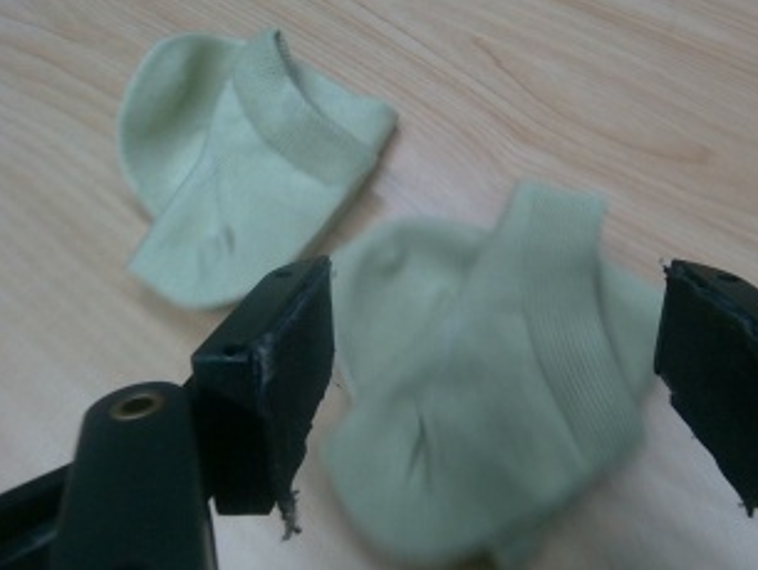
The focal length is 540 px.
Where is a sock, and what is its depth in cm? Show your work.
Position in the image: (251, 142)
Edge pixels: (144, 280), (294, 61)
Apparent span = √((294 - 144)² + (280 - 61)²) = 265 px
Actual span ≈ 8.4 cm
Distance from the camera = focal length · actual span / apparent span = 540 · 8.4 / 265 = 17.1 cm
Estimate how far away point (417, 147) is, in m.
0.183
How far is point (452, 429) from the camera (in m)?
0.132
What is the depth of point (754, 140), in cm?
18.2
